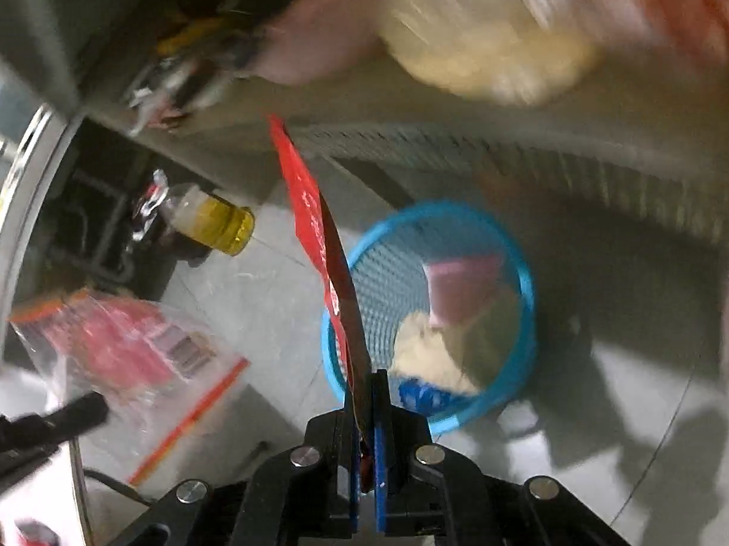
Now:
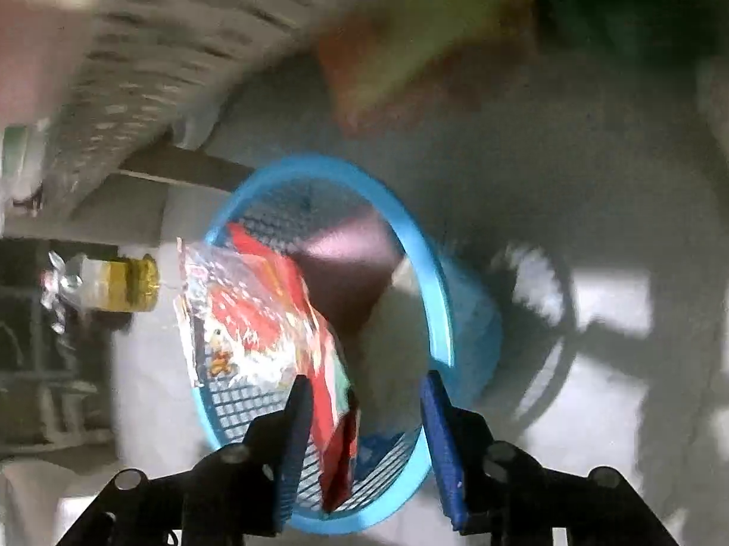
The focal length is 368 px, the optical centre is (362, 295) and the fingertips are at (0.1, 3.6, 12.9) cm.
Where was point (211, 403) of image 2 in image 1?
[334, 354]
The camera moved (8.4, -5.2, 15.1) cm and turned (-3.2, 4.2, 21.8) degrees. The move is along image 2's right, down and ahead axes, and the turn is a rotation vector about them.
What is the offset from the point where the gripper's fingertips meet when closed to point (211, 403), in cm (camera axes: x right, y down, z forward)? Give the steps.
Match in image 1: (334, 354)
Lens distortion: too large to triangulate
Depth by eye ≈ 29.5 cm
Right of the camera ≈ -13.4 cm
Down from the camera ≈ 9.6 cm
Offset = (right, down, depth) - fingertips = (-13.4, 9.6, 29.5) - (0.1, 3.6, 12.9) = (-13.5, 6.0, 16.6) cm
Between the fingers? no
